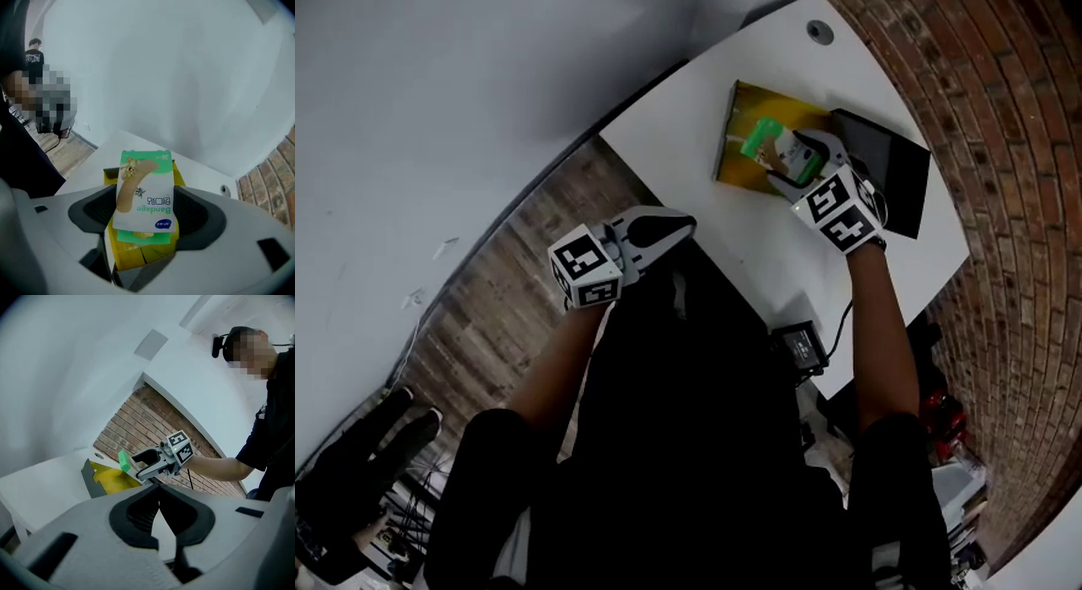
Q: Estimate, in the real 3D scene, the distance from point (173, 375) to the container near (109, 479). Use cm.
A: Point (173, 375) and the container near (109, 479) sit about 90.0 cm from each other.
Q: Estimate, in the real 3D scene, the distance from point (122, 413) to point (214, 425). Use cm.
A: Point (122, 413) and point (214, 425) sit about 94.6 cm from each other.
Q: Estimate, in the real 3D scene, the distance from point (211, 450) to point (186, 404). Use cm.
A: Point (211, 450) and point (186, 404) sit about 72.2 cm from each other.
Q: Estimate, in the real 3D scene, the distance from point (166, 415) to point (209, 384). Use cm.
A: Point (166, 415) and point (209, 384) sit about 68.9 cm from each other.
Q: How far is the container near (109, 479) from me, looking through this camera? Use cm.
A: The depth of the container near (109, 479) is 36.1 cm.
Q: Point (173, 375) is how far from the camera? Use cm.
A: From where the picture was taken, point (173, 375) is about 63.9 cm away.
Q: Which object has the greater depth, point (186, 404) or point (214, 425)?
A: Between point (186, 404) and point (214, 425), the one lying at greater depth is point (214, 425).
